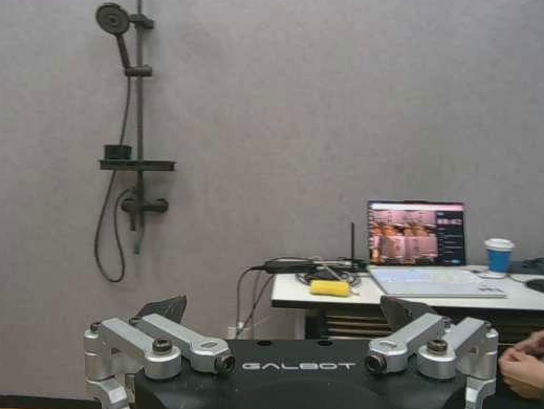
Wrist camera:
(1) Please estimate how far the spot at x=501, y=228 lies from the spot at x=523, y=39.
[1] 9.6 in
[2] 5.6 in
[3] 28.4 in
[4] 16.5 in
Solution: 3
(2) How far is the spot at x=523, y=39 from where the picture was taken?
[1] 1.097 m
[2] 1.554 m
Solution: 2
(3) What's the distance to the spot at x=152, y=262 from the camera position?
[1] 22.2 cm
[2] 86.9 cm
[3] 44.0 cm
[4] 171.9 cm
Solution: 4
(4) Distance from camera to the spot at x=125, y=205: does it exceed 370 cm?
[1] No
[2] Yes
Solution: 1
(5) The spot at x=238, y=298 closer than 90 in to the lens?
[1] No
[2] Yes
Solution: 2
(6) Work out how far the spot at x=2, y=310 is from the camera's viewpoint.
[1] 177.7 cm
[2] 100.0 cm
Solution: 1
